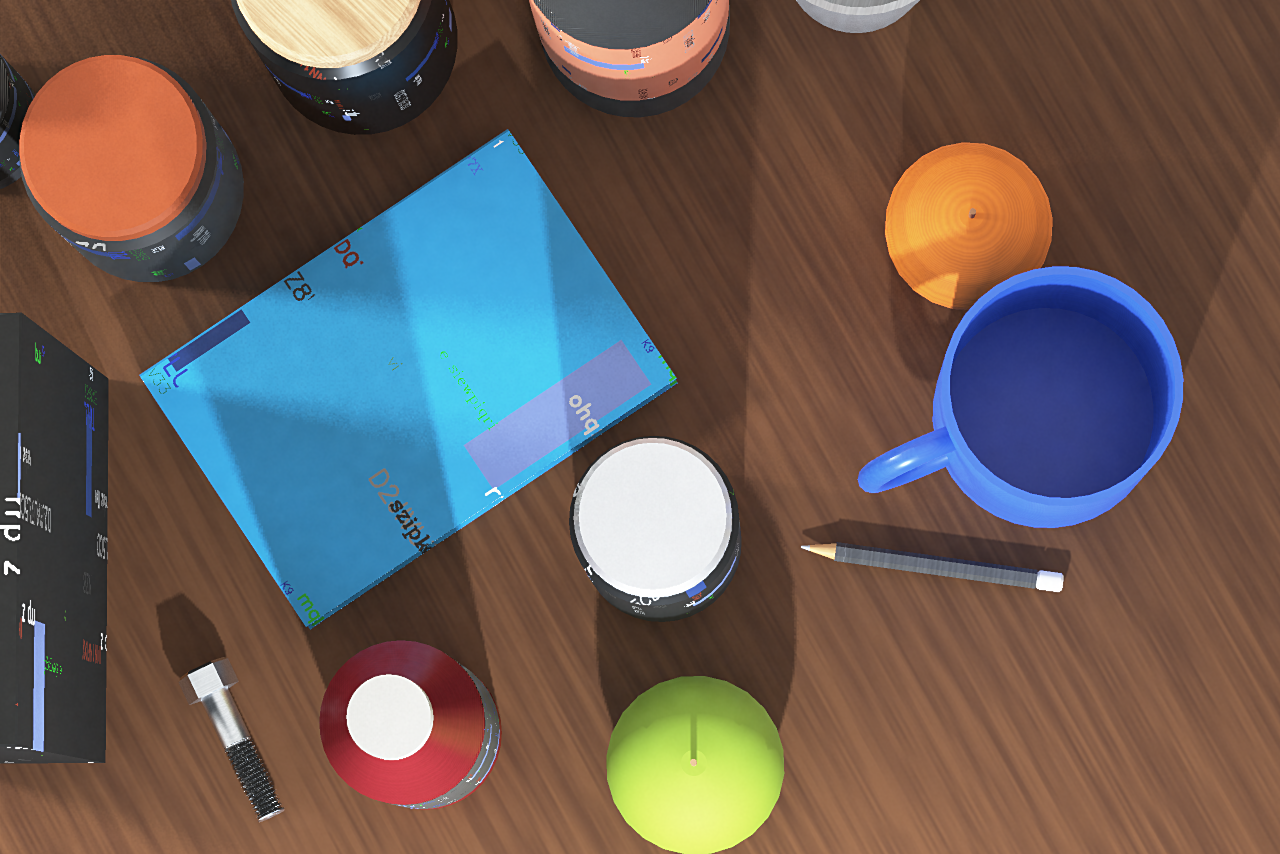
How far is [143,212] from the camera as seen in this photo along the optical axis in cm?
173.4

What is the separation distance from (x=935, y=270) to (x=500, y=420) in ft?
0.594

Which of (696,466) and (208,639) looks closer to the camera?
(696,466)

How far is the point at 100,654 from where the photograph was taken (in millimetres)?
1817

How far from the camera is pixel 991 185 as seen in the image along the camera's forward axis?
1.783 meters

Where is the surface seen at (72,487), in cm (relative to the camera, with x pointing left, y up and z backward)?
(21.3, -2.3, -174.8)

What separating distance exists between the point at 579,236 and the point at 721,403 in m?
0.087

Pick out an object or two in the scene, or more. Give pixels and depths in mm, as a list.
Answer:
- bolt (231, 730): 1814 mm
- jar (131, 168): 1736 mm

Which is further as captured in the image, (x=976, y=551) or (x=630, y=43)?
(x=976, y=551)

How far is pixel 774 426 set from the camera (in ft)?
6.020

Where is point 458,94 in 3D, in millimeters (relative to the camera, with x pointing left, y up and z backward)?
(72, 132, -1852)

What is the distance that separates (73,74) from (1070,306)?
0.398m

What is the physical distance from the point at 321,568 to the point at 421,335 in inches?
3.91

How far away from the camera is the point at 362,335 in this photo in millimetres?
1827

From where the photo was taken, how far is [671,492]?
1702 millimetres

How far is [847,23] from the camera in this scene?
1.796 meters

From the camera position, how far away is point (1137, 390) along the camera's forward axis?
5.997 feet
